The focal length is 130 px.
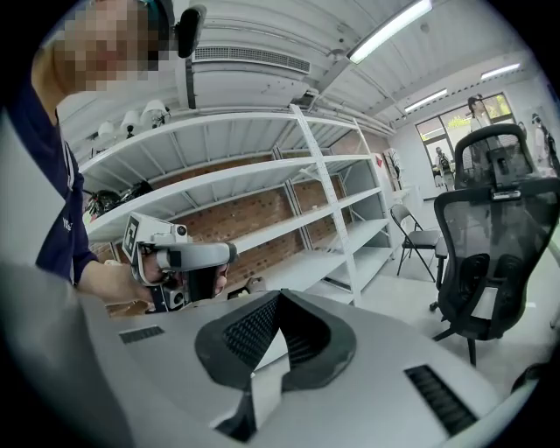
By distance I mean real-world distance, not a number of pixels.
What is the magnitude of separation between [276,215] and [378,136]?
4.063 meters

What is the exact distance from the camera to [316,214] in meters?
0.894

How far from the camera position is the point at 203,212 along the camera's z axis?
1.139m

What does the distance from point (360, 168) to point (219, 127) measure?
66.39 inches

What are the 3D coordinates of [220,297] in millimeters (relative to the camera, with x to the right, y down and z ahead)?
(-518, 620, 980)

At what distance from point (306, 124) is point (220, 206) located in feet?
3.499

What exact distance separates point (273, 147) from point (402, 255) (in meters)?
1.799

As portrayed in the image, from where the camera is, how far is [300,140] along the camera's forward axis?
1355mm

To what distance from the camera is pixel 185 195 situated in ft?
2.376

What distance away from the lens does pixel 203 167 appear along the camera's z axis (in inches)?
44.71

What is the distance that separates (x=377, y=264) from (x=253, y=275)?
1366 millimetres

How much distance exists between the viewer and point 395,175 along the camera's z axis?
8.089 feet

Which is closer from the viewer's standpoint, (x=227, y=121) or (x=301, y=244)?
(x=227, y=121)

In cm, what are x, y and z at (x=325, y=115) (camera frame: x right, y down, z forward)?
(69.1, -173.5, 167.7)

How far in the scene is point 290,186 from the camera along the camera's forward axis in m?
1.456

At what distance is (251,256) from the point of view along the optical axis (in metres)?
1.319

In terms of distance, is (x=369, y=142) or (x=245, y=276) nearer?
(x=245, y=276)

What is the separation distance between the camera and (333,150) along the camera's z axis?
1.801 m

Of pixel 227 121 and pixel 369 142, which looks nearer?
pixel 227 121

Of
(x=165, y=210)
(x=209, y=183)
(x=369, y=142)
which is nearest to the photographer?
(x=209, y=183)

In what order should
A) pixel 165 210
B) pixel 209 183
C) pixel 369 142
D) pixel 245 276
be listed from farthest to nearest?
pixel 369 142 > pixel 245 276 > pixel 165 210 > pixel 209 183

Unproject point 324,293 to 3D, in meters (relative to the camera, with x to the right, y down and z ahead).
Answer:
(0.425, 0.680, 1.191)

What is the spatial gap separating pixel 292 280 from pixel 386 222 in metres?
1.313
